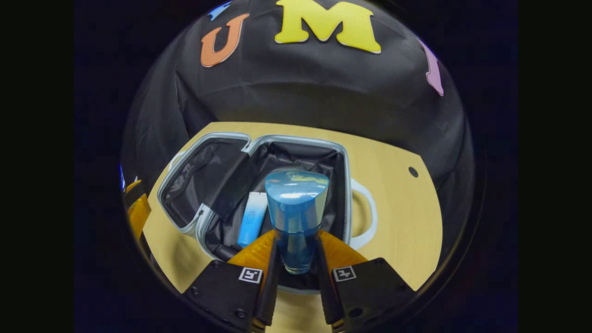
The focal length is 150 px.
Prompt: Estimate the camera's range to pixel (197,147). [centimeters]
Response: 37.4

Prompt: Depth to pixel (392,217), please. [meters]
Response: 0.280

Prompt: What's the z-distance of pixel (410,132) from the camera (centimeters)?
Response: 44.2

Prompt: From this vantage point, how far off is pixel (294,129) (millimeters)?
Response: 568

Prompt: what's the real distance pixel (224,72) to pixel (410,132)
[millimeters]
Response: 887

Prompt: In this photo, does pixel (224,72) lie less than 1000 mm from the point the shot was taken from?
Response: Yes

